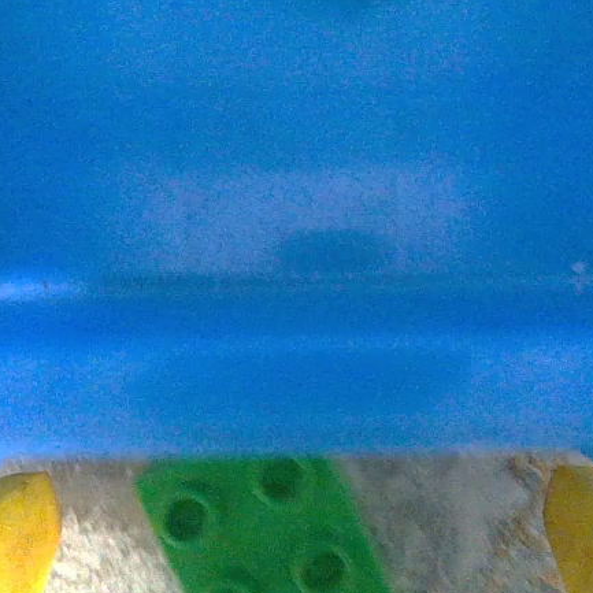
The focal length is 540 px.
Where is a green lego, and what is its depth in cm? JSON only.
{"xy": [262, 541], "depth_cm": 10.4}
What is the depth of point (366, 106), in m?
0.10
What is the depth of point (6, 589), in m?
0.08
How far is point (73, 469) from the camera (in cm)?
10.5
